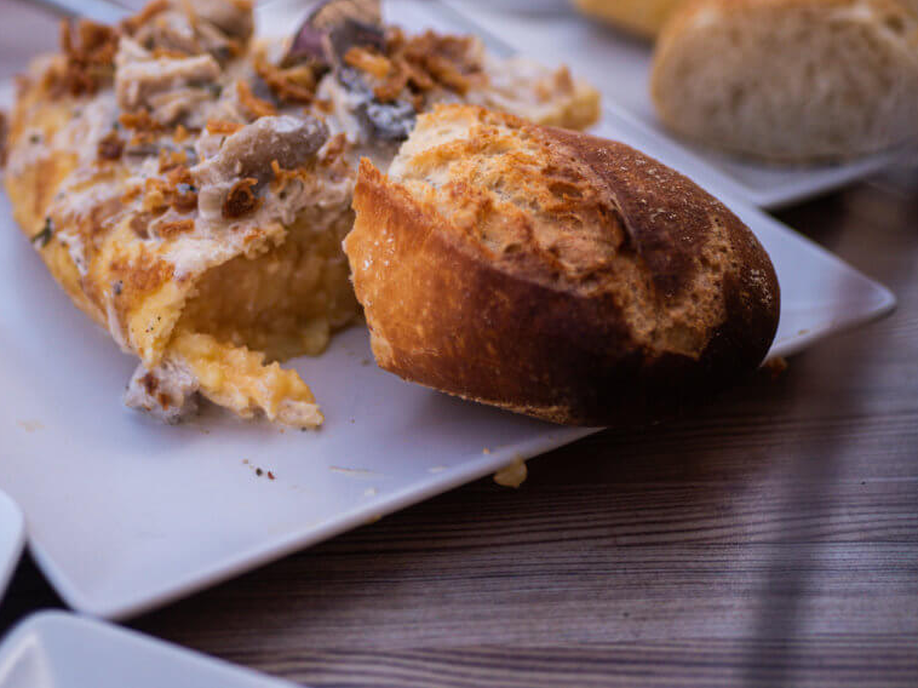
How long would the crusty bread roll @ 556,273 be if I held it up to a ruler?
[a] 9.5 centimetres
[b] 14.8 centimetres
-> [a] 9.5 centimetres
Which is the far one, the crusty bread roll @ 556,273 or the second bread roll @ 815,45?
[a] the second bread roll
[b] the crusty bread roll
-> [a] the second bread roll
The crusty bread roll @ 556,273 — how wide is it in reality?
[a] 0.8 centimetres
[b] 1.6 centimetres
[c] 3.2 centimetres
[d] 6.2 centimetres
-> [d] 6.2 centimetres
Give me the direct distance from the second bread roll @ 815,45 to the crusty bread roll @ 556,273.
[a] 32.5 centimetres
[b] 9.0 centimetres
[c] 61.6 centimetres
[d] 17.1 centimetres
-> [d] 17.1 centimetres
